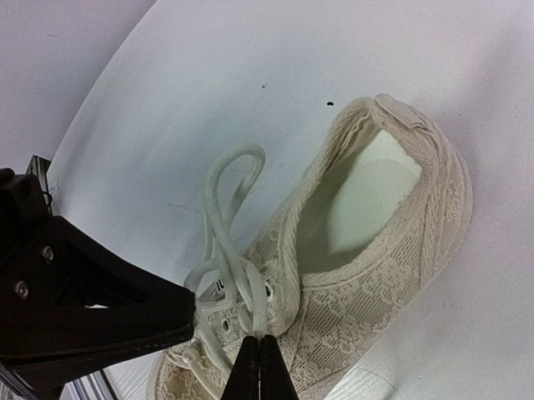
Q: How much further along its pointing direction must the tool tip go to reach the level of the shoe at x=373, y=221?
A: 7.0 cm
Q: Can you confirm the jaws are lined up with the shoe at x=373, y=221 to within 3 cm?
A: No
